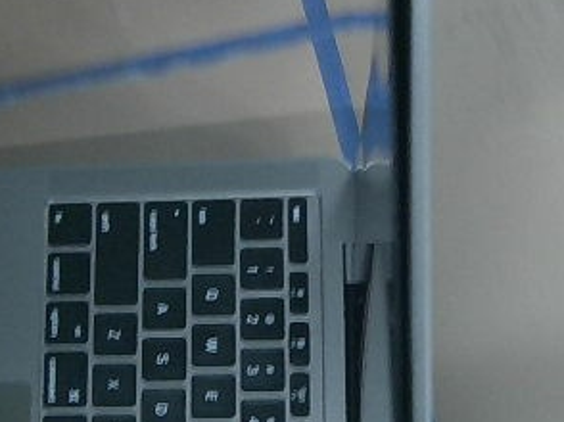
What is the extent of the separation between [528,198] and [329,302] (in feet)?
0.359

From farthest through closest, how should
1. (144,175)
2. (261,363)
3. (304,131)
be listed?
(304,131) → (144,175) → (261,363)

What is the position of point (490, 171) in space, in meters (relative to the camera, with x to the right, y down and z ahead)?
(0.091, -0.017, 0.387)

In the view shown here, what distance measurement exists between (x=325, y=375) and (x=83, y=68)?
16.4 centimetres

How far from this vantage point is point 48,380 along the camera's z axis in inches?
13.44

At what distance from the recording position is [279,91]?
0.386 metres

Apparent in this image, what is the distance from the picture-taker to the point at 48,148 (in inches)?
14.88

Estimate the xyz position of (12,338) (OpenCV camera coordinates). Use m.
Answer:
(-0.102, 0.049, 0.346)

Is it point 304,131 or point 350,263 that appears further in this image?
point 304,131

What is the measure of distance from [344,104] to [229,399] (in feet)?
0.448

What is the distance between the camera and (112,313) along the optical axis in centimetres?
34.5

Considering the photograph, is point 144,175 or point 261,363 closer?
point 261,363

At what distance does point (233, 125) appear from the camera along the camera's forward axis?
383 mm

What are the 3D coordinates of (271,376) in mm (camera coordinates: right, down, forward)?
(-4, 63, 335)

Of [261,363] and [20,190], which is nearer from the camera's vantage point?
[261,363]

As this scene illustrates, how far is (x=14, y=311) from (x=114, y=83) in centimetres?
10.3

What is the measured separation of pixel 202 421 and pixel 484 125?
175mm

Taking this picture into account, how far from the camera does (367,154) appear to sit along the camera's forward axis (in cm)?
38.2

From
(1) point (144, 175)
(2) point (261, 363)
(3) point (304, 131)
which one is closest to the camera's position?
(2) point (261, 363)

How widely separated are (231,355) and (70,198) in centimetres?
8.9

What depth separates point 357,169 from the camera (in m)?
0.374

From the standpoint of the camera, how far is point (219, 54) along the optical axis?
0.387 meters

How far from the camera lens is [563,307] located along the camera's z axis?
382 mm
